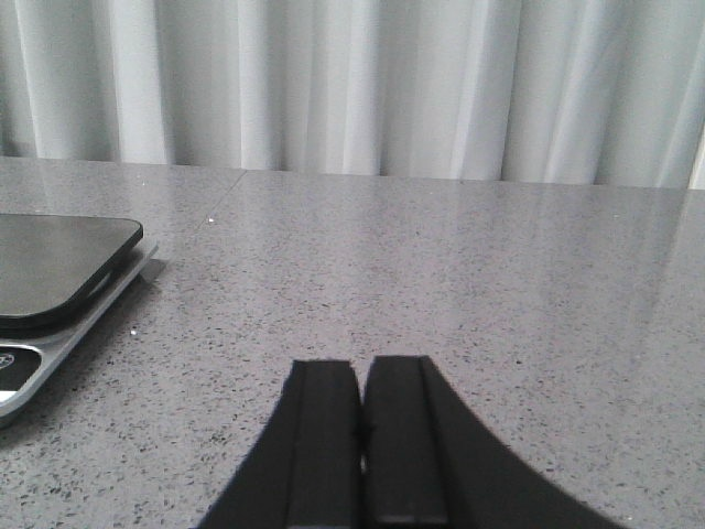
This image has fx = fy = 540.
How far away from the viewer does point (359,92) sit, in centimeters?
65.7 cm
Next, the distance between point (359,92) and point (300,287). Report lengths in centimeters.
35.1 cm
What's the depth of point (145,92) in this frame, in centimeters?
66.3 cm
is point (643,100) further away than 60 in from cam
Nope
